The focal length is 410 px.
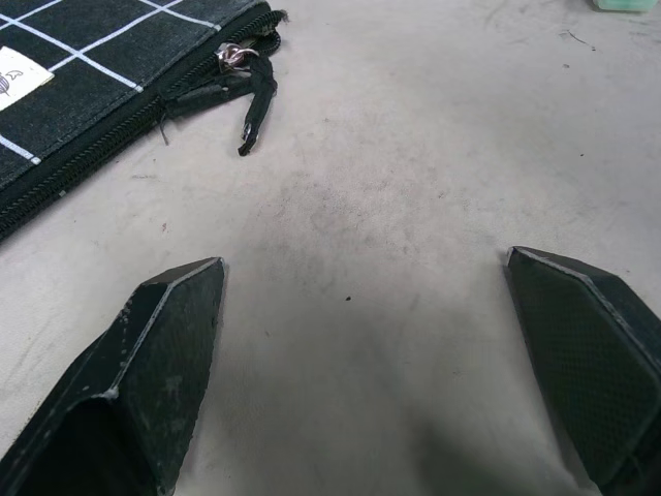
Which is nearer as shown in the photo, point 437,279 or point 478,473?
point 478,473

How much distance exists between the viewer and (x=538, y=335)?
0.267ft

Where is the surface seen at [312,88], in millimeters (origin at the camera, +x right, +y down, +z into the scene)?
(-8, -59, 151)

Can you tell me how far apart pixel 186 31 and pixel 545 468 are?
16.9 centimetres

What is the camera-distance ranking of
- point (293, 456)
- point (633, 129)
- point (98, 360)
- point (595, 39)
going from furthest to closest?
1. point (595, 39)
2. point (633, 129)
3. point (293, 456)
4. point (98, 360)

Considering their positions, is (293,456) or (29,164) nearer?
(293,456)

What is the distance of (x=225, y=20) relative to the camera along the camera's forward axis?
0.152 m

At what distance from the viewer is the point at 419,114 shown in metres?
0.139

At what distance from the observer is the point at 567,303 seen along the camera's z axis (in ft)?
0.247

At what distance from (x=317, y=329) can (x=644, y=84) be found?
142 millimetres

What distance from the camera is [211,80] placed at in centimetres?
14.8

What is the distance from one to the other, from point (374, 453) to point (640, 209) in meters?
0.097

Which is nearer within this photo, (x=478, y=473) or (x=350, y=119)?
(x=478, y=473)

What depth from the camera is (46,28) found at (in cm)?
15.1

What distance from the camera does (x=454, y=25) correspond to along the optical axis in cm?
17.0

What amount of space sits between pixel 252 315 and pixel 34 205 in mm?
74

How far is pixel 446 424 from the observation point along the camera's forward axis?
0.084 meters

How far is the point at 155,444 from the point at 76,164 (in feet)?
0.311

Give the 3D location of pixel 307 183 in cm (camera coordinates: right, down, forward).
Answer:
(-0.8, -2.0, 12.4)

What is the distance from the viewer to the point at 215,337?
0.097m

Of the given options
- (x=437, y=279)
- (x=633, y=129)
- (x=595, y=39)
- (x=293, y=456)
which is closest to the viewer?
(x=293, y=456)

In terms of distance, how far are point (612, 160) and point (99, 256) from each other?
151 millimetres

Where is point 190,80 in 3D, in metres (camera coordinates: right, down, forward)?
(-0.051, -0.060, 0.145)
